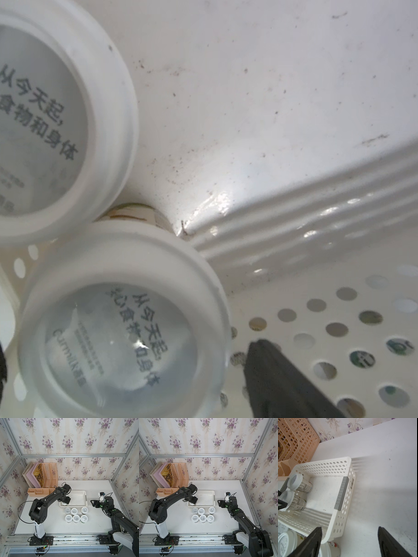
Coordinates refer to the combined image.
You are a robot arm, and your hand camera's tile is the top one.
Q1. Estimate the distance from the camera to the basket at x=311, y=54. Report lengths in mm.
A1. roughly 157 millimetres

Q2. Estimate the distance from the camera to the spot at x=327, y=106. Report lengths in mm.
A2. roughly 167 millimetres

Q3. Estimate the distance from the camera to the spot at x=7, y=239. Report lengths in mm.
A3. roughly 78 millimetres

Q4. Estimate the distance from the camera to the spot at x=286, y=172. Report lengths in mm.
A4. roughly 173 millimetres

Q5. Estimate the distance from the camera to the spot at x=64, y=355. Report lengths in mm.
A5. roughly 95 millimetres

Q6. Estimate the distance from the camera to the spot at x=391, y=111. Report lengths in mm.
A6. roughly 175 millimetres

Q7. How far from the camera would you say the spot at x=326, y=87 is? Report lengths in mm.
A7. roughly 164 millimetres

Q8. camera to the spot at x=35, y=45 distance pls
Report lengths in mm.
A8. roughly 66 millimetres

